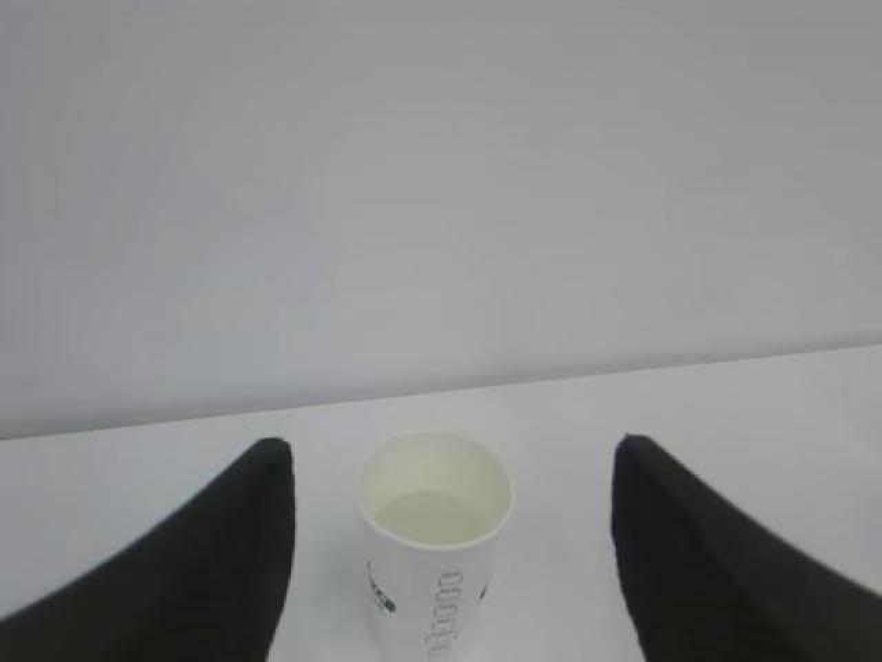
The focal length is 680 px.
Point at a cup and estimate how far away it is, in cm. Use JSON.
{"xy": [436, 495], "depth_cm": 39.3}
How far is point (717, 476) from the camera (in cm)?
53.6
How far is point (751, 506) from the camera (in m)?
0.509
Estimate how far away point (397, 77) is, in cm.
48.0
